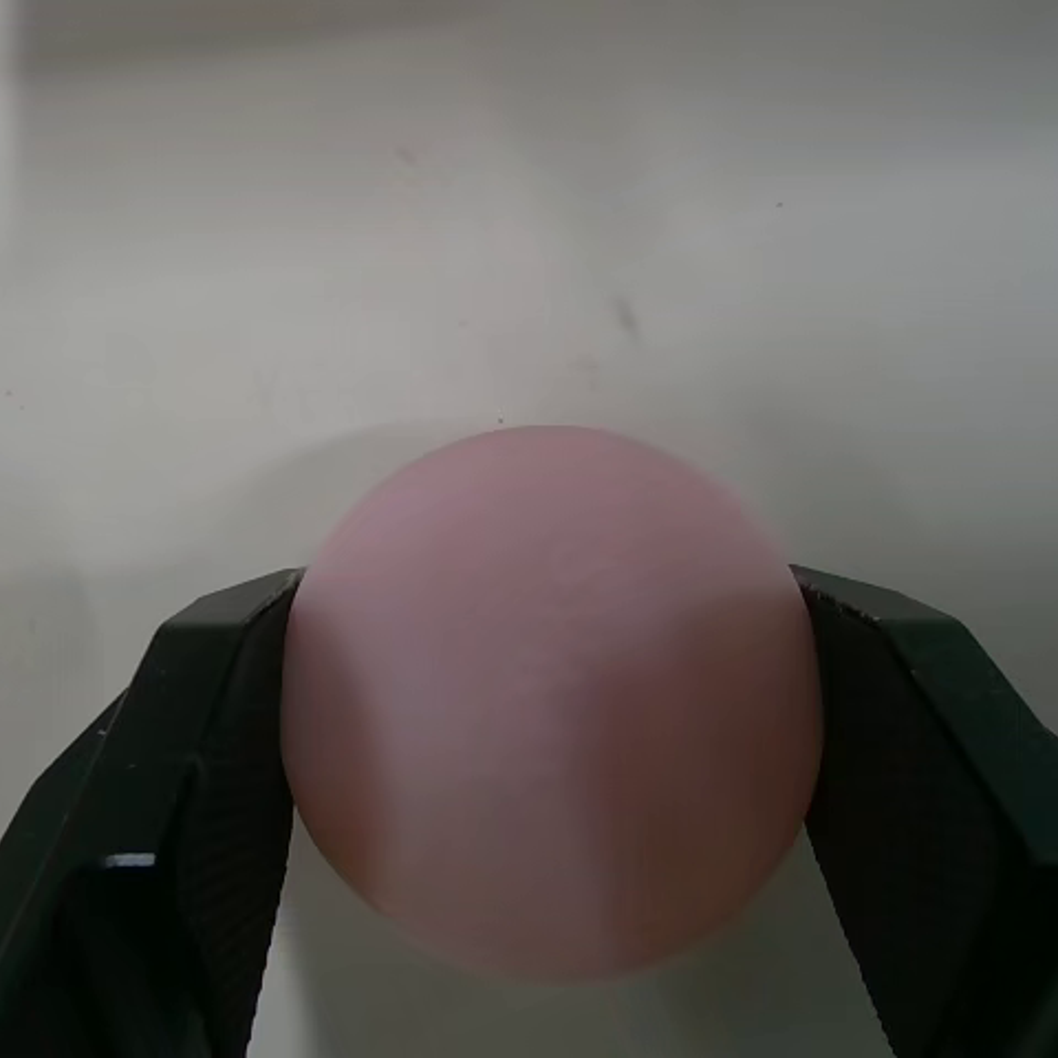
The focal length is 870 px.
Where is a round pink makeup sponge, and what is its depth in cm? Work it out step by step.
Location: (554, 699)
Edge pixels: (552, 428), (552, 979)
Apparent size = 979 - 428 = 551 px
True size ≈ 5.3 cm
Distance from the camera = focal length * true size / apparent size = 870 * 5.3 / 551 = 8.4 cm
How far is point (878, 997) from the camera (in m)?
0.071
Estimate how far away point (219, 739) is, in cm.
6.7
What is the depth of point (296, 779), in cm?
8.3
